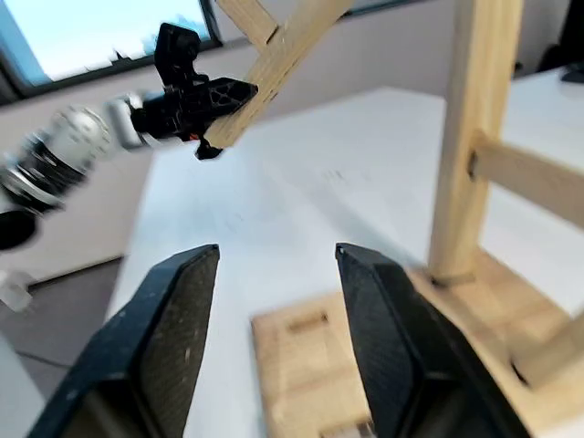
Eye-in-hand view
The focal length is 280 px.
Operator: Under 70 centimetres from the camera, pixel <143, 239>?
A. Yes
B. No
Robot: A.
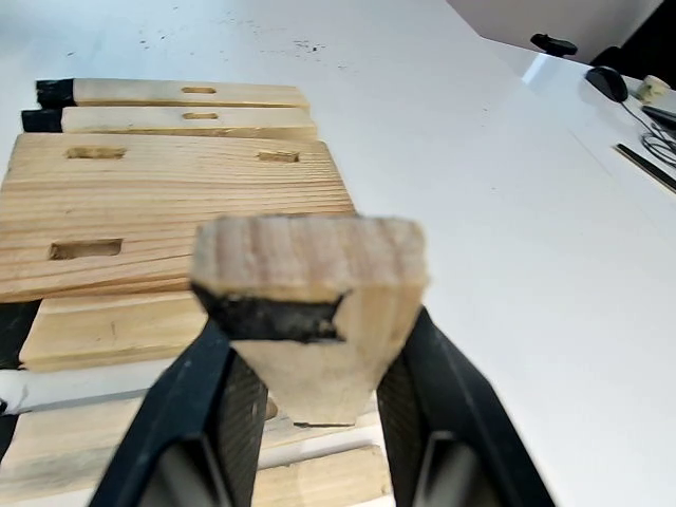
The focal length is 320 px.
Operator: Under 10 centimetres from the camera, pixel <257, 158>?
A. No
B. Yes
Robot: A.
